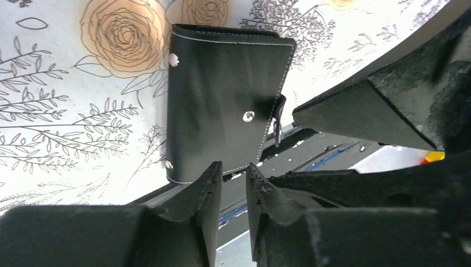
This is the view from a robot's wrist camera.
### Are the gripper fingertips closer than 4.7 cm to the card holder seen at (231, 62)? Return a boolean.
false

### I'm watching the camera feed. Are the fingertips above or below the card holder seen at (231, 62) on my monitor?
below

